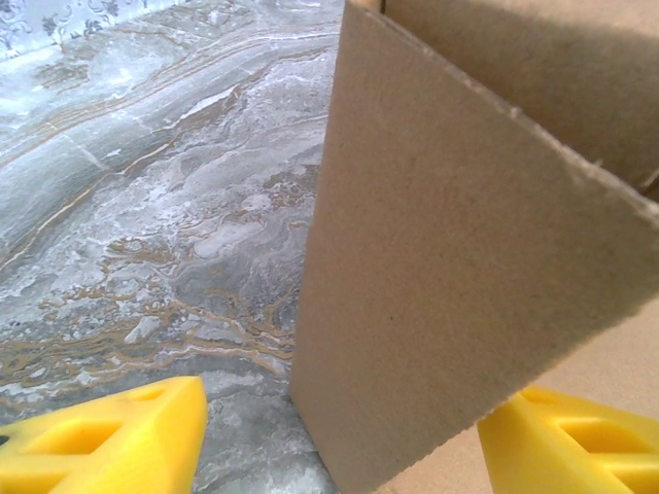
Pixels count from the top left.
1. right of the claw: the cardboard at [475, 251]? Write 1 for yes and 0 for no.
1
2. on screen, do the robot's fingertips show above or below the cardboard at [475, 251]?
below
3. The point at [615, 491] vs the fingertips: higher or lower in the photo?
lower
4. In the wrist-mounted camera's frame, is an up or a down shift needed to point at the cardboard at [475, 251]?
up
